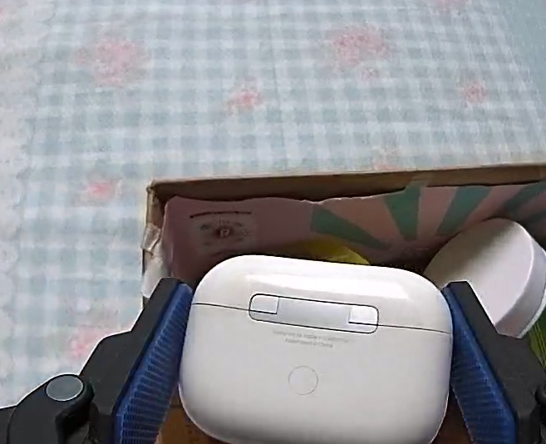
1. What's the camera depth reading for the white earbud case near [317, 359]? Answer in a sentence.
The white earbud case near [317, 359] sits 103 mm from the camera.
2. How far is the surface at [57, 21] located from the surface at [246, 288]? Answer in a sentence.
As the crow flies, the surface at [57, 21] to the surface at [246, 288] is 328 mm.
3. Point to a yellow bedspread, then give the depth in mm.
I don't see a yellow bedspread.
